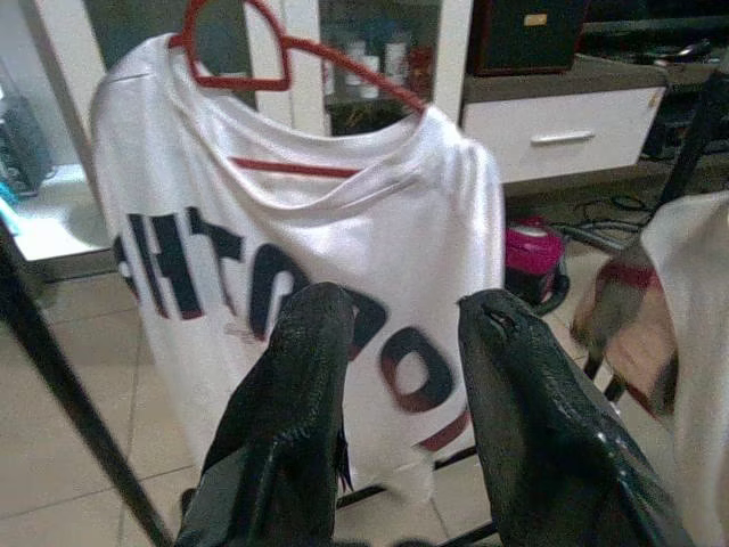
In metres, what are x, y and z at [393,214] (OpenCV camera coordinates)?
(0.018, -0.042, 0.320)

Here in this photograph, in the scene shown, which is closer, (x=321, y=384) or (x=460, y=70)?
(x=321, y=384)

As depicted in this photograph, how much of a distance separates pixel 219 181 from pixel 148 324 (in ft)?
0.506

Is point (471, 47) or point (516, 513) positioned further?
point (471, 47)

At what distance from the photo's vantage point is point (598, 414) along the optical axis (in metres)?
0.061

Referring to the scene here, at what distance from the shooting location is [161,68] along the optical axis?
0.305 meters

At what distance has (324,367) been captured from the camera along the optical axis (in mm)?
71

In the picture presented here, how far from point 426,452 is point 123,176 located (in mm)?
355

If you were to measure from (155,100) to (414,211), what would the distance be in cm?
19.1

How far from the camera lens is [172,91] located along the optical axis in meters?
0.310

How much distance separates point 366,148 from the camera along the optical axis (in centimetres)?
31.2

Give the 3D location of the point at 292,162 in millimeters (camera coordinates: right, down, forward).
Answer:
(-53, -79, 324)

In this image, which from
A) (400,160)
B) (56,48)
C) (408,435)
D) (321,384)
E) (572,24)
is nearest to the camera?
(321,384)

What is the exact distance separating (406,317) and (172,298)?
0.192 metres

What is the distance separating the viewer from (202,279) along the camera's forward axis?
0.375 metres

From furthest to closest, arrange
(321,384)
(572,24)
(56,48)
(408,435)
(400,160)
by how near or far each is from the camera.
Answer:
(572,24)
(56,48)
(408,435)
(400,160)
(321,384)

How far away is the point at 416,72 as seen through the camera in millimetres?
956

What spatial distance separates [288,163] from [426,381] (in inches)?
8.36

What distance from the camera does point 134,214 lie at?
1.135 feet

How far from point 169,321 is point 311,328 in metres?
0.354

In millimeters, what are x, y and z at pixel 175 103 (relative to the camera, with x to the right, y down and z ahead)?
(-130, -117, 312)

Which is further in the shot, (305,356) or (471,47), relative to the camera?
(471,47)

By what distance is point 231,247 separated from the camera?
0.358 metres
